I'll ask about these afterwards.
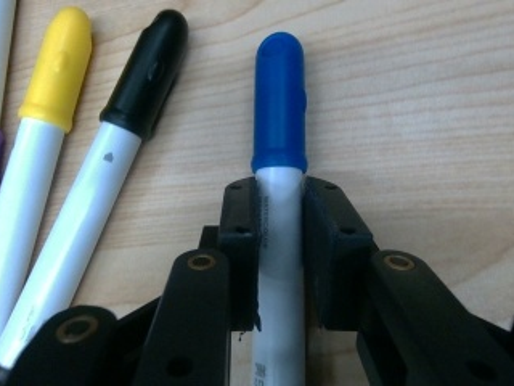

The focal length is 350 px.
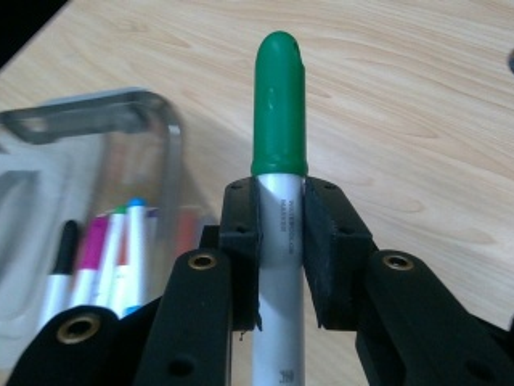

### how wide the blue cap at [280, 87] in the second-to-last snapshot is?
0.014 m

